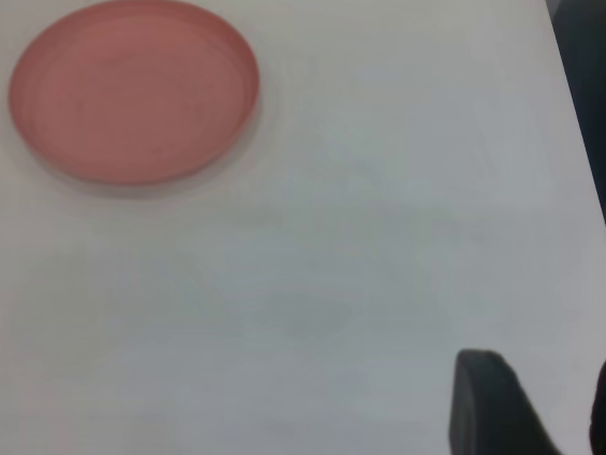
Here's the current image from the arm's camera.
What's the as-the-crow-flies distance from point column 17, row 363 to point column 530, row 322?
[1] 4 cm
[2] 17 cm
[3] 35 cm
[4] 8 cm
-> [3]
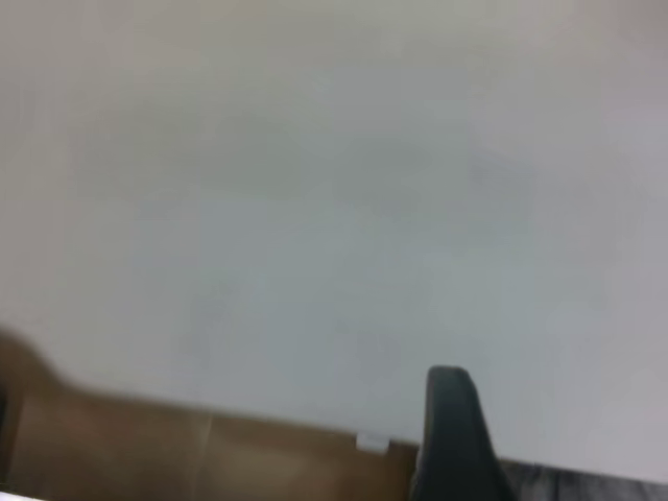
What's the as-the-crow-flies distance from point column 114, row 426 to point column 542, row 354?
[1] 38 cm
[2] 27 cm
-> [2]
